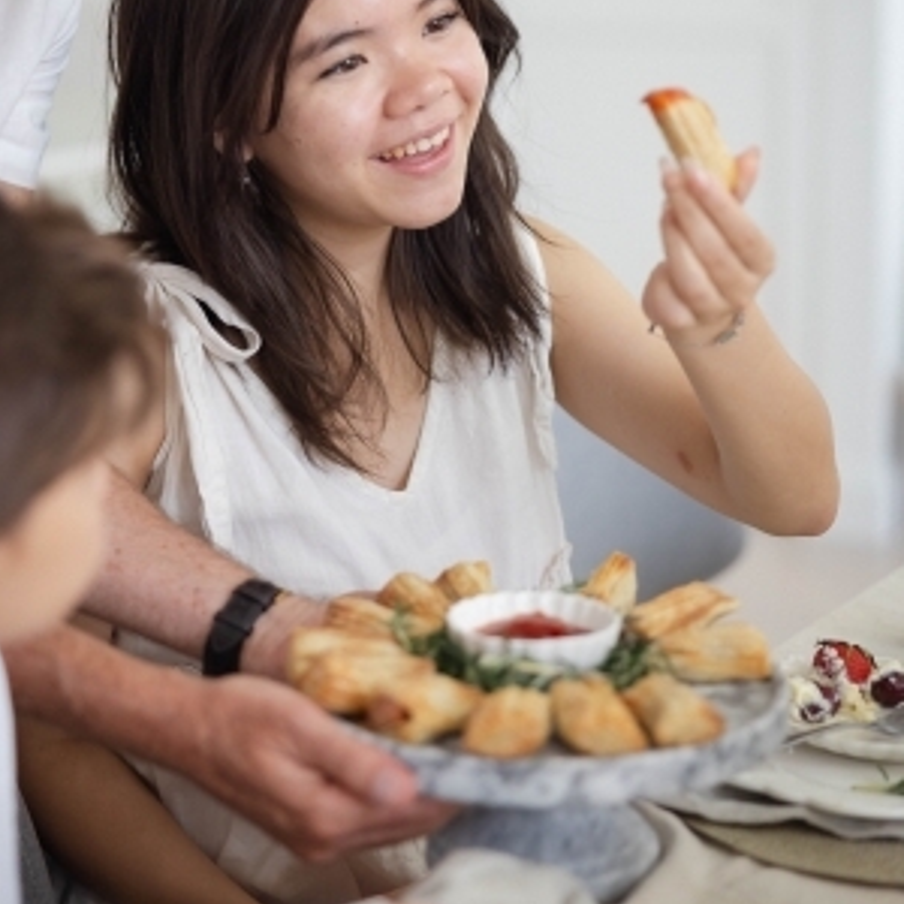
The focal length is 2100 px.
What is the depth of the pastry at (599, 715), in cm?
117.4
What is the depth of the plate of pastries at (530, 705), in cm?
123.0
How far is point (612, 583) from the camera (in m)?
1.380
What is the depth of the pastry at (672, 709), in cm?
117.8
